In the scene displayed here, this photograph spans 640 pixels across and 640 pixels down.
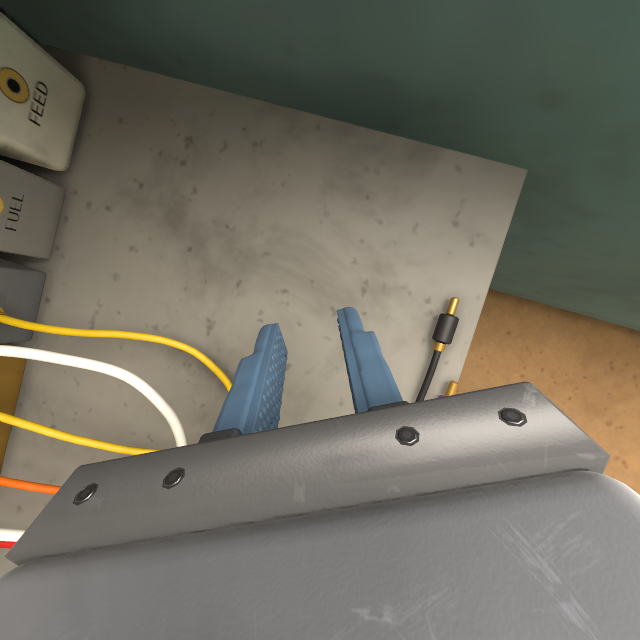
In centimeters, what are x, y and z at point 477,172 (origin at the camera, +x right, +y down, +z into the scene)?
(13.6, -12.7, 23.9)

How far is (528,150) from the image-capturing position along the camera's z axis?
0.963 feet

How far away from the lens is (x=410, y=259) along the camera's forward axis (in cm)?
24.6

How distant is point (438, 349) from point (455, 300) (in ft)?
0.143

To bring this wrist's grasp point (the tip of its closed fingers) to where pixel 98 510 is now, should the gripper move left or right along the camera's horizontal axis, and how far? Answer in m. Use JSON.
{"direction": "left", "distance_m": 0.041}

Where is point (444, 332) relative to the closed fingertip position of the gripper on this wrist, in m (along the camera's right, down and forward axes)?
(0.109, 0.004, 0.079)

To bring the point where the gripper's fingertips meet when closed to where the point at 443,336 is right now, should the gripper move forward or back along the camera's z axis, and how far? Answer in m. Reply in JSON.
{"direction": "forward", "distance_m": 0.079}

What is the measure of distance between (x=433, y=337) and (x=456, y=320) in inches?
0.90

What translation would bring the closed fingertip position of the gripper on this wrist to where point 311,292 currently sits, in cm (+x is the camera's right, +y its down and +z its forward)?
(-0.3, -3.1, 10.0)

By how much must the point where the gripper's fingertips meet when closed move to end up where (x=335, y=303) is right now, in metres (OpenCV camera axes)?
(0.019, -0.021, 0.099)

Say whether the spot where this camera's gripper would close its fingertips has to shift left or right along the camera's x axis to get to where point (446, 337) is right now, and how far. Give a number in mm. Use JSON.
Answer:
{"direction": "right", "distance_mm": 110}

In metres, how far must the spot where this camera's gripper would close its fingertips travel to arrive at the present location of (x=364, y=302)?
0.109

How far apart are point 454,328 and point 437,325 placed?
0.52 inches

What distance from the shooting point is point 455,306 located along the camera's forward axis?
0.766 ft

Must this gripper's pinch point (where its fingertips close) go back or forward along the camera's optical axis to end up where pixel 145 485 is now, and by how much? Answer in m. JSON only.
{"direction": "back", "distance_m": 0.093}

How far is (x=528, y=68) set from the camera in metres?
0.212

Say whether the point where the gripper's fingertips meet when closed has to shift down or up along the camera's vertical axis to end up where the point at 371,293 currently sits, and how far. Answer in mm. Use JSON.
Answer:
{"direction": "up", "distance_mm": 30}

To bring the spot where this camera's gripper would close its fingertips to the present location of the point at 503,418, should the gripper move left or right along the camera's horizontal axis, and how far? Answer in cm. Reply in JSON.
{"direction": "right", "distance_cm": 4.1}

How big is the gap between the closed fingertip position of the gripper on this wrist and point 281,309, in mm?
108

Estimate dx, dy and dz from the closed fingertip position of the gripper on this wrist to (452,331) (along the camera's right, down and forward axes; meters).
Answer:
(0.115, 0.003, 0.078)
